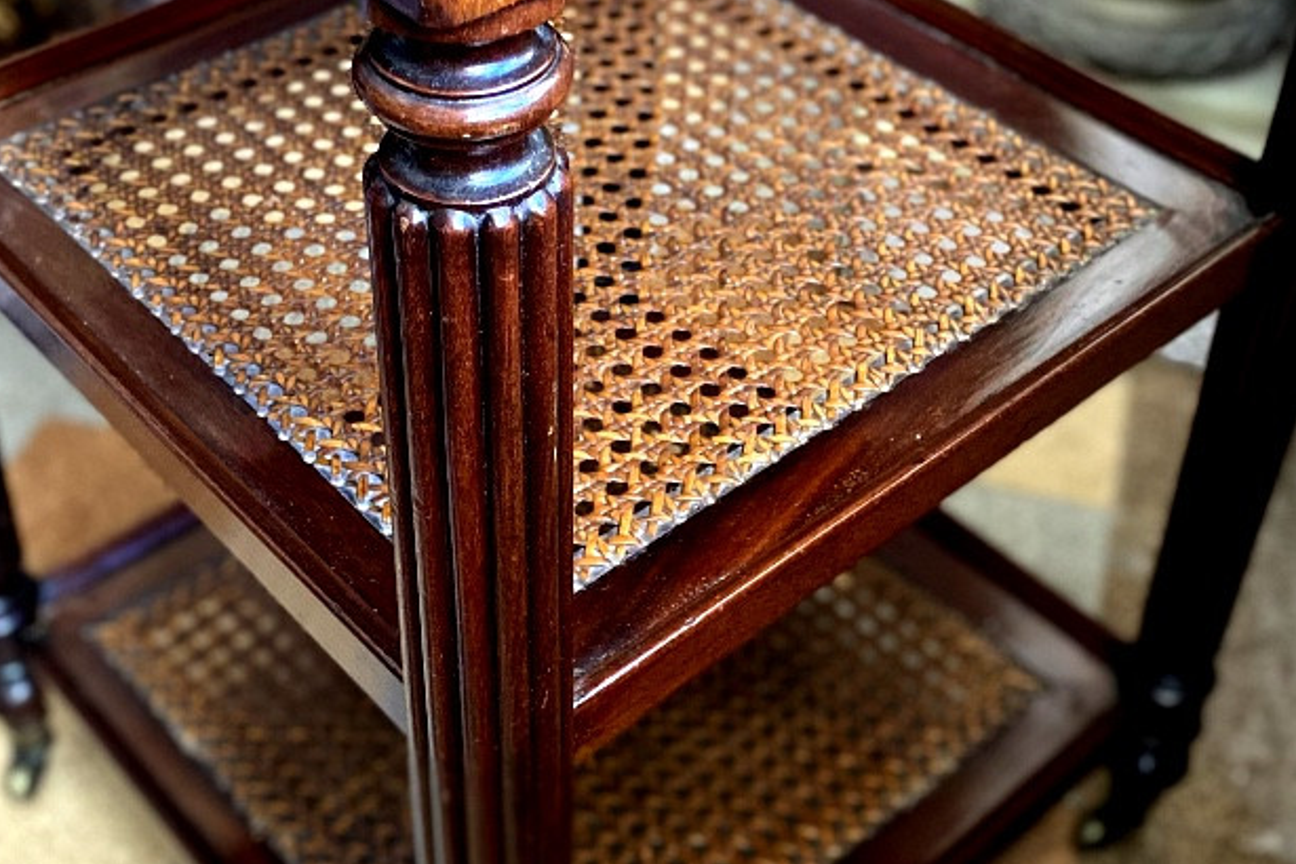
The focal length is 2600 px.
depth at the table corner post @ <487, 629>:
815 mm
estimated 3D distance, the lower caned shelf @ <660, 812> to the spot at pixel <749, 588>:
366 mm
the spot at pixel <1115, 487> z distance from camera:
1559 mm
the woven cane panel @ <677, 232> range from camera:
1027 mm
the lower caned shelf @ <660, 812> distance to camera:
1219 mm
